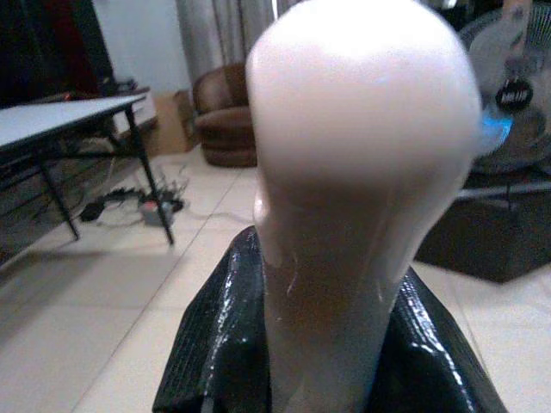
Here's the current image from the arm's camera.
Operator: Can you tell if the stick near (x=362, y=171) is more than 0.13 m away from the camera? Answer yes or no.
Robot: No.
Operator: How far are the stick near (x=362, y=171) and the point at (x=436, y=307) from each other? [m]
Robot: About 0.038 m apart.
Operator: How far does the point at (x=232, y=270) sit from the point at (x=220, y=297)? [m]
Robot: Roughly 0.006 m.
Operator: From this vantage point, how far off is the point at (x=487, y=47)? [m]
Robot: About 0.909 m from the camera.
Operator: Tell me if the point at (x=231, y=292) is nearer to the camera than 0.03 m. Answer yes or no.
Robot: No.
